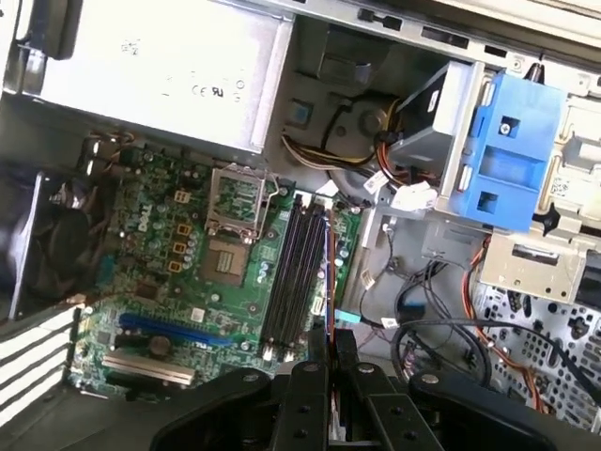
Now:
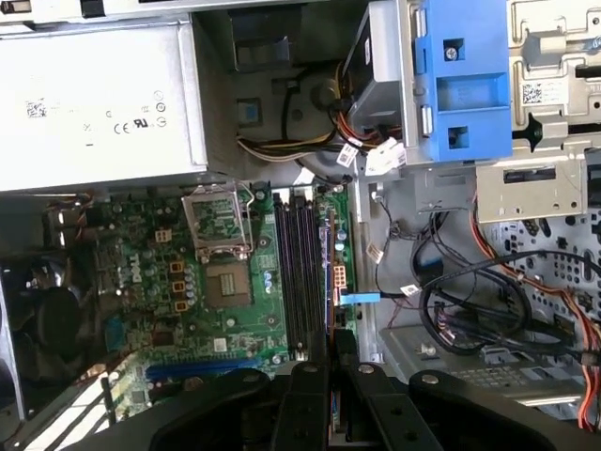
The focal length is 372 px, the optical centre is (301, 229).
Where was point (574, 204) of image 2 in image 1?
[564, 293]
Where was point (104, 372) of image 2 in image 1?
[82, 303]
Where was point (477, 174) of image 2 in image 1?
[492, 239]
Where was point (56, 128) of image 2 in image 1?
[141, 69]
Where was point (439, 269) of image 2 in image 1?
[420, 313]
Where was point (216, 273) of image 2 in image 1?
[217, 248]
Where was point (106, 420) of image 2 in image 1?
[65, 349]
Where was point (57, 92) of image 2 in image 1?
[153, 39]
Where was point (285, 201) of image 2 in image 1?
[305, 205]
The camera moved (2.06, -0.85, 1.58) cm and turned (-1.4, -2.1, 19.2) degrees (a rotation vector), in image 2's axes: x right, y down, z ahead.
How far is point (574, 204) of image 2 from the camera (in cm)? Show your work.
Match in image 1: (564, 293)
Lens distortion: small
With the camera's turn undone = (564, 293) rotated by (1.4, 2.1, -19.2) degrees = (590, 191)
Disparity in x = 590 - 574 = 16 px
Pixels from centre = 590 - 301 = 289 px
Depth = (focal length × move right - pixels from centre × move ahead) / disparity = (372 × 2.06 - 289 × 1.58) / 16 = (766.32 - 456.62) / 16 = 309.7 / 16 = 19.4 cm
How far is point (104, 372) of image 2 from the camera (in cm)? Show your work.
Match in image 1: (82, 303)
Lens distortion: small
With the camera's turn undone = (82, 303) rotated by (1.4, 2.1, -19.2) degrees = (135, 356)
Disparity in x = 135 - 104 = 31 px
Pixels from centre = 135 - 301 = -166 px
Depth = (focal length × move right - pixels from centre × move ahead) / disparity = (372 × 2.06 - (-166) × 1.58) / 31 = (766.32 - (-262.28)) / 31 = 1028.6 / 31 = 33.2 cm
